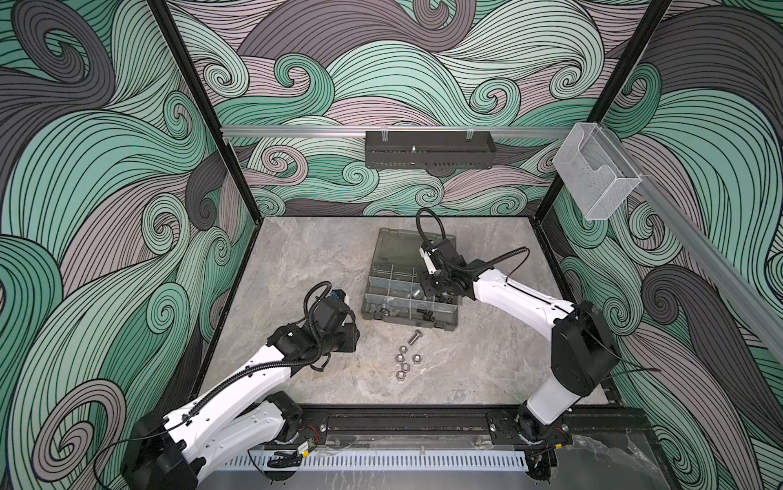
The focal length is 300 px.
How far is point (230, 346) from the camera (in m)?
0.896
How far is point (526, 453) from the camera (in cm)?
72.2
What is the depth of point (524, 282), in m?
1.034
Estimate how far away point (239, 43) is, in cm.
79.3
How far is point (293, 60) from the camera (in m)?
0.825
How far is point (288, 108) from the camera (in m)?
0.933
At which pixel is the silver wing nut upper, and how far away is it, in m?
(387, 310), 0.954 m
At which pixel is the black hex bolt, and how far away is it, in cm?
(428, 315), 93.9 cm
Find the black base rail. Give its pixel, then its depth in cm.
(507, 422), 75.1 cm
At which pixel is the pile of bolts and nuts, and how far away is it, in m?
(401, 376), 0.835 m
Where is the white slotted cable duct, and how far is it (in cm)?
(366, 460), 71.4 cm
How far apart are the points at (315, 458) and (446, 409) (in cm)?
34.7
